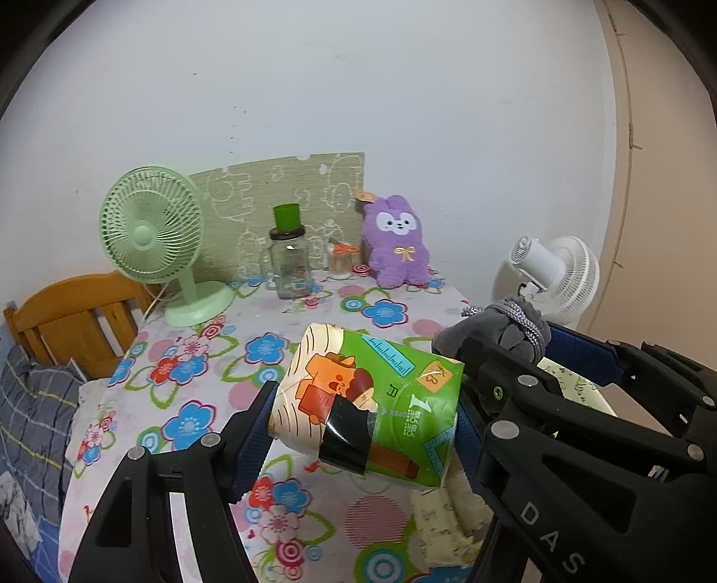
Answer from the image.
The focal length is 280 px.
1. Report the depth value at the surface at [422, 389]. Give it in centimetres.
Approximately 10.1 cm
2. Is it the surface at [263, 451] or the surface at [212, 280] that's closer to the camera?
The surface at [263, 451]
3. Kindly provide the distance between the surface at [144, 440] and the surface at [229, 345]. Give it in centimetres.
Approximately 22.1 cm
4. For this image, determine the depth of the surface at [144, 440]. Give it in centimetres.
Approximately 25.5 cm
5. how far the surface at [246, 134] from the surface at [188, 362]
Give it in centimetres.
Approximately 48.5 cm
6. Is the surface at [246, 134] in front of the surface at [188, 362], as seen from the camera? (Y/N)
N
